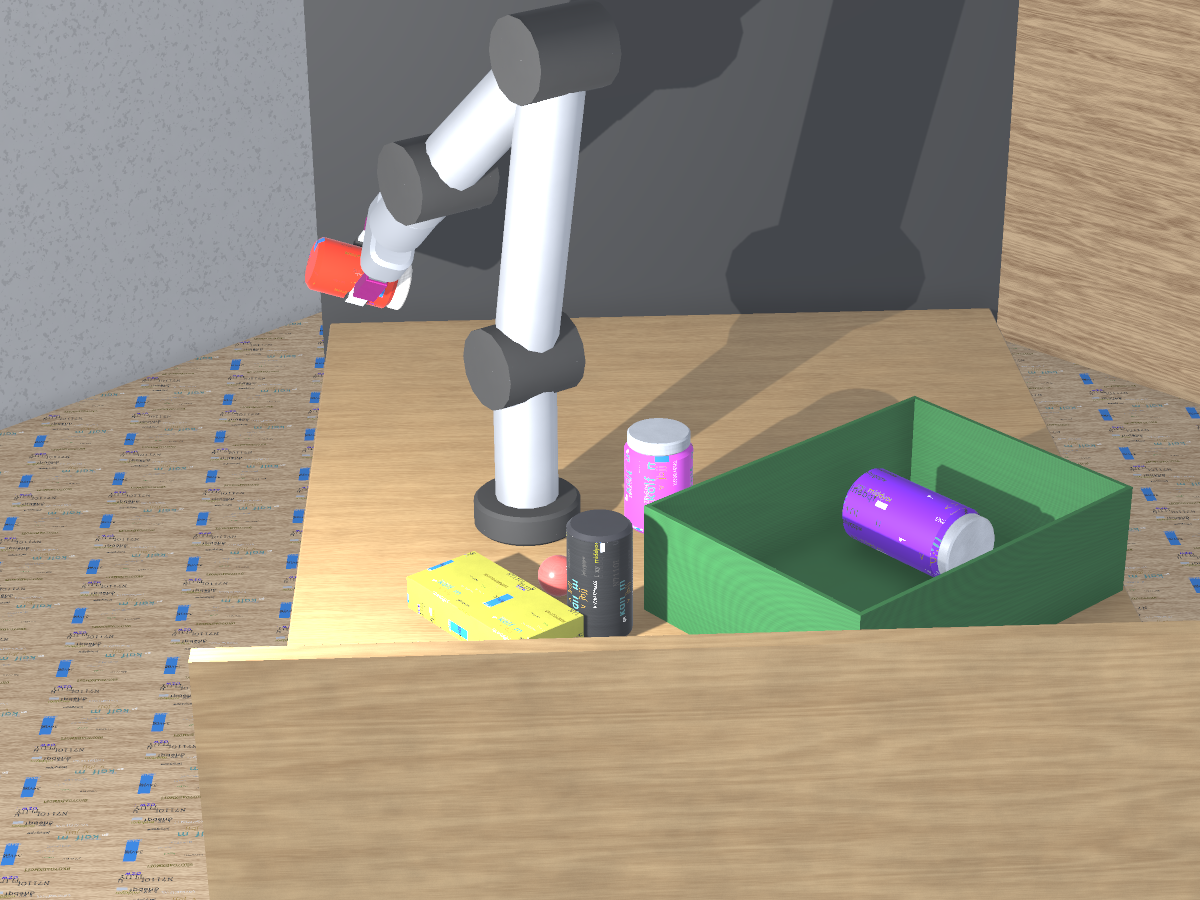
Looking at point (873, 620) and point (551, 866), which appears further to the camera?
point (873, 620)

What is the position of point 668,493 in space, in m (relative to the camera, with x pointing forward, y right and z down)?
(2.676, 0.074, 0.047)

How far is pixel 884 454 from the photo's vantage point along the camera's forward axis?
8.957 ft

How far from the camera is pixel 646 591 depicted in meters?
2.544

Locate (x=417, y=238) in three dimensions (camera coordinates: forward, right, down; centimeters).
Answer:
(271.7, -19.9, -23.1)

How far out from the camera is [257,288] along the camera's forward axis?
552.5 centimetres

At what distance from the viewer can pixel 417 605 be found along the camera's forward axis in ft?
8.354

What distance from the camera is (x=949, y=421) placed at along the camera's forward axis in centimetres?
270.3

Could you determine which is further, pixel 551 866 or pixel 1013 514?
pixel 1013 514

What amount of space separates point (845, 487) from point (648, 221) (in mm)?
634

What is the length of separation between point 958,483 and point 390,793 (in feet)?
3.420

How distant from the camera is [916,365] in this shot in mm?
3110

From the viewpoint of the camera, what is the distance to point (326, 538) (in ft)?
8.864

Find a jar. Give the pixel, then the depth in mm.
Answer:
(914, 523), 2578 mm

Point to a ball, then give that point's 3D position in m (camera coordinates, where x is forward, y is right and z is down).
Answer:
[554, 575], at (2.557, -0.047, 0.129)

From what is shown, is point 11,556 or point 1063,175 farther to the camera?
point 1063,175

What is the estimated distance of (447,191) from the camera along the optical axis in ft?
8.506

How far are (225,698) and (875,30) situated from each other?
1.591 meters

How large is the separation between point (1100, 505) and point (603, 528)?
50.4cm
